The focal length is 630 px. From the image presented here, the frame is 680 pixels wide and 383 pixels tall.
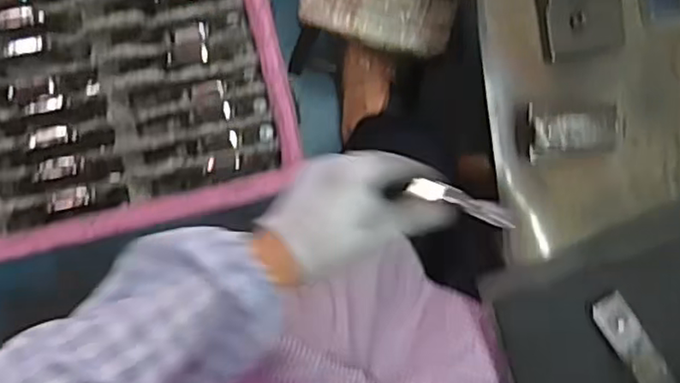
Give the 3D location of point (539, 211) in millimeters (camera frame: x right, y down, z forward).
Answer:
(169, 17, 523)

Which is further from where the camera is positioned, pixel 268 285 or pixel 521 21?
pixel 521 21

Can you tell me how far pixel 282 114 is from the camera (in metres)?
0.733

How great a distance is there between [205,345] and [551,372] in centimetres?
30.6

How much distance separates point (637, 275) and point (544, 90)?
0.180 m

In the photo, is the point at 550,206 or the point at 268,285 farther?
the point at 550,206

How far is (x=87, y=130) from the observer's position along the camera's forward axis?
752 millimetres

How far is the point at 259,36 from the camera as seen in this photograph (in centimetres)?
72.9

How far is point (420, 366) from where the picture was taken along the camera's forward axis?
61.0 cm

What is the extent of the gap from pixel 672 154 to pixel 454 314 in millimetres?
247

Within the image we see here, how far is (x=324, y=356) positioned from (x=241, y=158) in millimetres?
298

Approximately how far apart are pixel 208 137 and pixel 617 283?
0.481 metres

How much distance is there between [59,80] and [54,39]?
0.047 meters

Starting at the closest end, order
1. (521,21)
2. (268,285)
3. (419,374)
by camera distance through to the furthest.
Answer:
(268,285), (521,21), (419,374)

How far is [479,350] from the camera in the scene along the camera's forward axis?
0.590m

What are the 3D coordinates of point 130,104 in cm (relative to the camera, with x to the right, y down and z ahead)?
(-24.6, -10.3, 77.2)

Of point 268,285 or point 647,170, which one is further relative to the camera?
point 647,170

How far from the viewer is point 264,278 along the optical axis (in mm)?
420

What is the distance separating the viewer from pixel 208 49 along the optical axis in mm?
766

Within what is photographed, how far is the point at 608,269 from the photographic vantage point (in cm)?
52.6

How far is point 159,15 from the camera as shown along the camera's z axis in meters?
0.749

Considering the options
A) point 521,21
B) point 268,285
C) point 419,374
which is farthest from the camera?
point 419,374

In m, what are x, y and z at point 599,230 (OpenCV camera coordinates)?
(0.221, 0.033, 0.524)
